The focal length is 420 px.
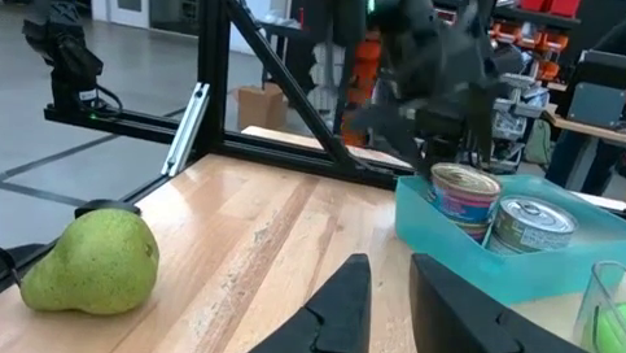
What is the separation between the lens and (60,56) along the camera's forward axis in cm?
67.5

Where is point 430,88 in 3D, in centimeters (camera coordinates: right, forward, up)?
(11.0, 38.7, 8.1)

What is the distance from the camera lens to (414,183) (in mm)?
513

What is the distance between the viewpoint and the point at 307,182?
0.635 meters

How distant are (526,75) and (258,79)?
2470 mm

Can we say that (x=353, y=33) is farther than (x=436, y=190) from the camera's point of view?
No

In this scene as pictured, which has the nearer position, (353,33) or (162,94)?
(353,33)

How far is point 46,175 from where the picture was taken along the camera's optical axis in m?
2.384

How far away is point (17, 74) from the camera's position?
4.048 m

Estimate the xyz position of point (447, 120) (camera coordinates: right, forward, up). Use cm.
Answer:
(18.7, 57.4, 7.8)

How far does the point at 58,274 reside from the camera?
0.308 meters

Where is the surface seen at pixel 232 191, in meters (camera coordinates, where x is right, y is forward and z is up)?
(-0.106, 0.571, -0.021)

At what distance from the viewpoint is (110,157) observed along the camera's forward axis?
272.8 centimetres

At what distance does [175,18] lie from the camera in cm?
542.3

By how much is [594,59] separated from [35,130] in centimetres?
335.8

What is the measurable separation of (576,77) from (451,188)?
1918 mm

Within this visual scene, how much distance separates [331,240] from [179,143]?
271 millimetres

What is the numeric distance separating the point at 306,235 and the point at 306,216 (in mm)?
49

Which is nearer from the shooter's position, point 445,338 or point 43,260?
point 445,338

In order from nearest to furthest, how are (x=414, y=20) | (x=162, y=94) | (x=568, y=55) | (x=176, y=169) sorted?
(x=414, y=20) → (x=176, y=169) → (x=568, y=55) → (x=162, y=94)

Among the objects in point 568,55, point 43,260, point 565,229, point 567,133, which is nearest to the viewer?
point 43,260

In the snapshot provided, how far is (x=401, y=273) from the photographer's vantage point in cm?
43.6

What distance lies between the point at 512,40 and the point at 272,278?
1985 millimetres
